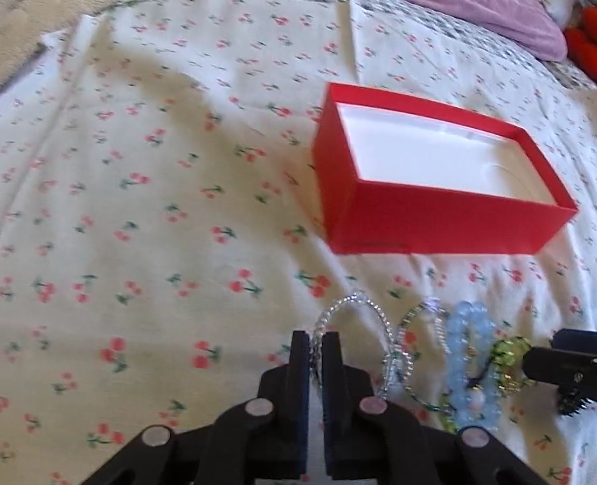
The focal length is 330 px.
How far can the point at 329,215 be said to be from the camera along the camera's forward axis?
0.186m

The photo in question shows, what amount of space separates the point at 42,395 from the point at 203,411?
8.9cm

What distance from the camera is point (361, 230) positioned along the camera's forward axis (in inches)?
6.77

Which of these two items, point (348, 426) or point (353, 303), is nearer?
point (348, 426)

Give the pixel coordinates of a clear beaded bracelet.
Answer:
(355, 321)

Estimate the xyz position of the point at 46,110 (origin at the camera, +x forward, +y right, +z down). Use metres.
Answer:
(0.248, -0.260, -0.139)

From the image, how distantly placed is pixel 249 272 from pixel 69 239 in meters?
0.115

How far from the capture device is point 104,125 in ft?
0.713

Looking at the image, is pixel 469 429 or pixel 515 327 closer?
pixel 469 429

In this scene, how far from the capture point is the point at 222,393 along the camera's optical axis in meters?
0.135

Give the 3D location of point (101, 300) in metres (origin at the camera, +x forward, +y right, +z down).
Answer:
(0.150, -0.104, 0.029)

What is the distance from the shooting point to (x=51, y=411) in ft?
0.375

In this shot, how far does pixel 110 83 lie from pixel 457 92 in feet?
1.207

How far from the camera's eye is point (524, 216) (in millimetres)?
172

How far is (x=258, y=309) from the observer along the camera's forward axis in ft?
0.525

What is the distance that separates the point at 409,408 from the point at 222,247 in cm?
12.9

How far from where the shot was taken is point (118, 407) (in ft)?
0.404

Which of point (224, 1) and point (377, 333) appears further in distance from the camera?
point (224, 1)
